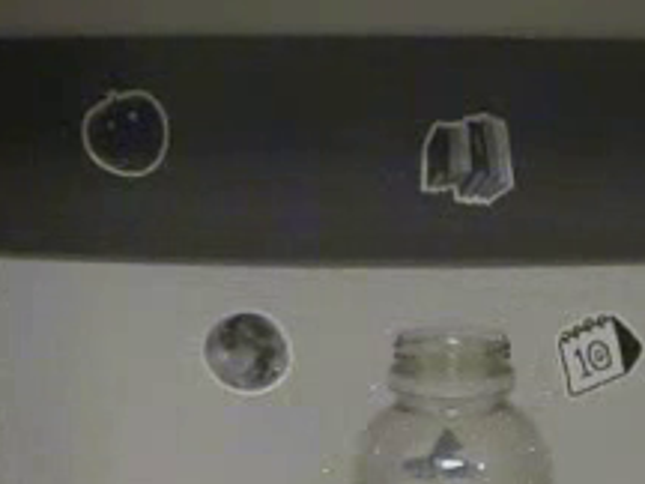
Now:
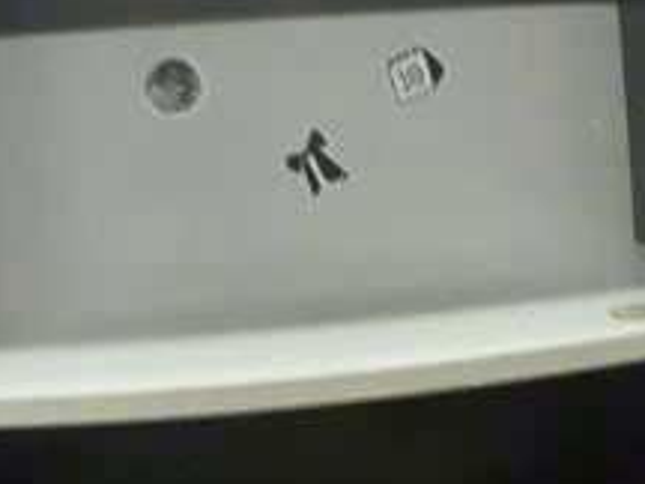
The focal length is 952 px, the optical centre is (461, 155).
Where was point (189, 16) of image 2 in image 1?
[274, 251]
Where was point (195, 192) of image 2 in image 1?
out of view
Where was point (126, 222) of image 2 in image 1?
out of view
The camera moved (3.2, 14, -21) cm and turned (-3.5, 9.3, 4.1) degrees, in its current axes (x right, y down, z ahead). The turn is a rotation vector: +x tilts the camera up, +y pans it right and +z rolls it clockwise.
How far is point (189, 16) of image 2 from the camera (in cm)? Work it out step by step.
Same point in image 1: (274, 251)
Lens distortion: too large to triangulate
Depth ~ 61.1 cm
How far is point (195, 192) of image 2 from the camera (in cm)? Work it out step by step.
Same point in image 1: out of view, so can't triangulate
Depth ~ 61.8 cm
